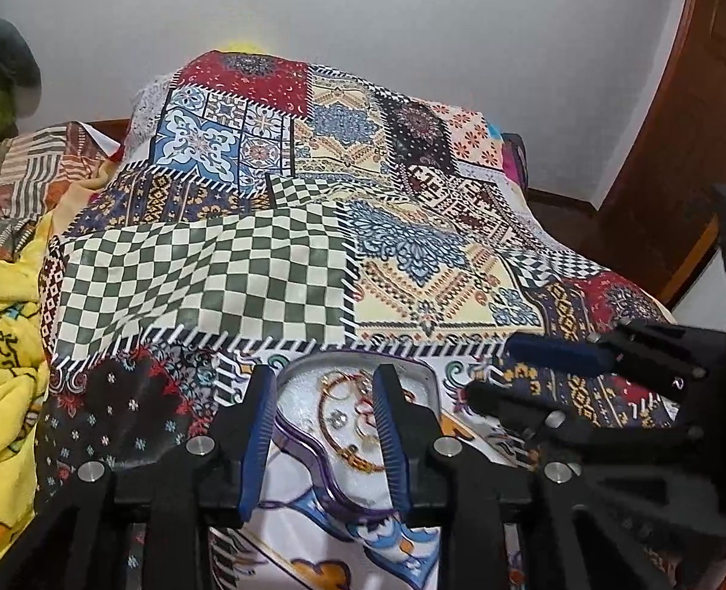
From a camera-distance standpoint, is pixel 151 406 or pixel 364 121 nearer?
pixel 151 406

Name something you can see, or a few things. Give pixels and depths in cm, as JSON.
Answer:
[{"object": "tray", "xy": [425, 377], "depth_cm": 22.2}, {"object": "bedspread", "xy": [265, 269], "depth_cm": 24.7}]

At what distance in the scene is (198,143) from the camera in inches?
17.05

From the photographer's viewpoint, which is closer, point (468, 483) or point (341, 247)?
point (468, 483)

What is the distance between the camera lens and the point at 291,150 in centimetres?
53.3

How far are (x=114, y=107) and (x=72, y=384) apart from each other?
141.6 centimetres

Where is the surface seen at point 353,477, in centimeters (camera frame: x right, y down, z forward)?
(-0.3, 9.4, 17.5)

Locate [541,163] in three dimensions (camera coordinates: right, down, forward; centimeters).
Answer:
(97.5, -68.9, 174.1)

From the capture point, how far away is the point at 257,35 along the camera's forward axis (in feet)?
3.452

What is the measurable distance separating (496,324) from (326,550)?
20.7cm

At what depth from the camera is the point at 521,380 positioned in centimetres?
27.6

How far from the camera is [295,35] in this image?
108.6 cm

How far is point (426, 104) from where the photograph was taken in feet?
2.495

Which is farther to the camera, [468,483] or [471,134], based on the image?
[471,134]

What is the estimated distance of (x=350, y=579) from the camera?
0.147 meters

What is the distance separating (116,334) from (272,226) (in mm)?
146

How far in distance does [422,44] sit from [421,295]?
1.342m

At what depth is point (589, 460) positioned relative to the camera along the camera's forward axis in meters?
0.101
